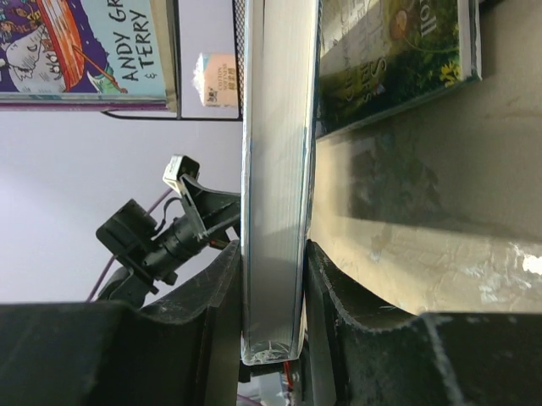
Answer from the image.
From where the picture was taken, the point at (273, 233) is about 12 centimeters away.
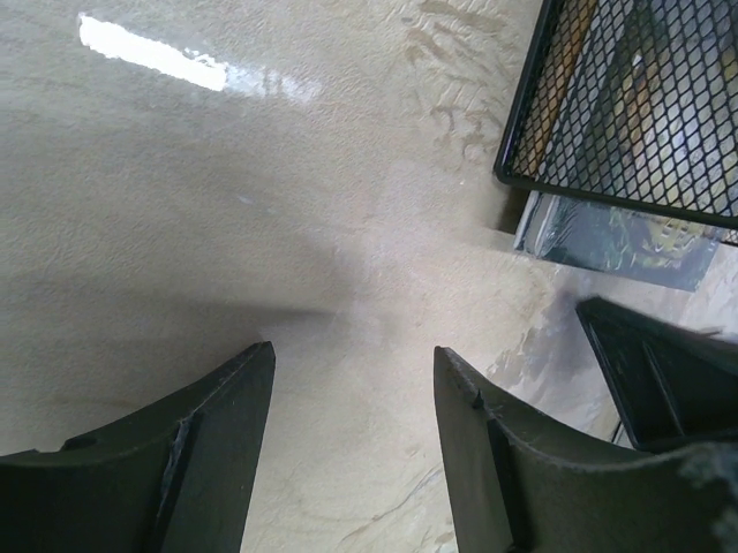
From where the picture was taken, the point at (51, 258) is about 11 centimeters away.
